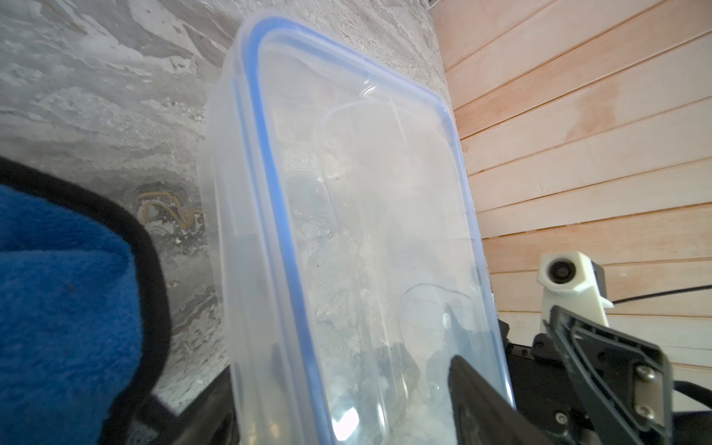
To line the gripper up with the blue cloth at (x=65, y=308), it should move 7.9 cm to the left and 3.8 cm up.
